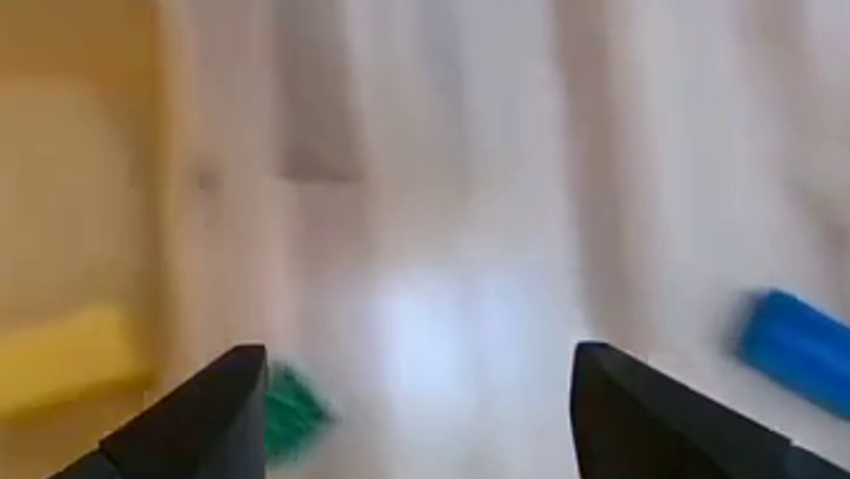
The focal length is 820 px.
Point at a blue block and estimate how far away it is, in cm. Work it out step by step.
Position in the image: (838, 366)
Edges: (804, 395), (841, 323)
Span in pixels = sqrt((841 - 804)^2 + (395 - 323)^2) = 81 px
Physical span ≈ 3.5 cm
Depth = focal length * physical span / span in pixels = 820 * 3.5 / 81 = 35.4 cm
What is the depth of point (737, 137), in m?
0.380
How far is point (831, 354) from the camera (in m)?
0.345
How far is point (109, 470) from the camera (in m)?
0.070
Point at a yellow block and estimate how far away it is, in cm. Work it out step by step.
Position in the image: (36, 366)
Edges: (44, 325), (65, 398)
Span in pixels = sqrt((65 - 44)^2 + (398 - 325)^2) = 76 px
Physical span ≈ 2.9 cm
Depth = focal length * physical span / span in pixels = 820 * 2.9 / 76 = 31.3 cm
